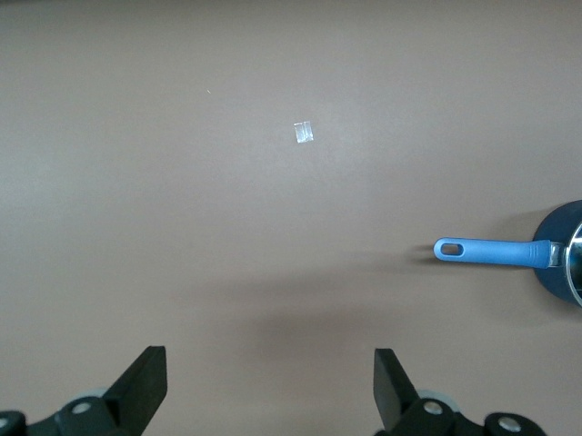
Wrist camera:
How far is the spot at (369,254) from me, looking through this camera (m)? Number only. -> 0.549
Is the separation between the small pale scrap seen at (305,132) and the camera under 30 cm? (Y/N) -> N
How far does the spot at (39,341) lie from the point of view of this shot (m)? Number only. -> 0.599
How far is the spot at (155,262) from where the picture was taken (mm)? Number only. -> 571
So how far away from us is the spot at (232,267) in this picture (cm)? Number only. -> 56.4
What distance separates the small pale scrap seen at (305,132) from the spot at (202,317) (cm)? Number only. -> 34.0
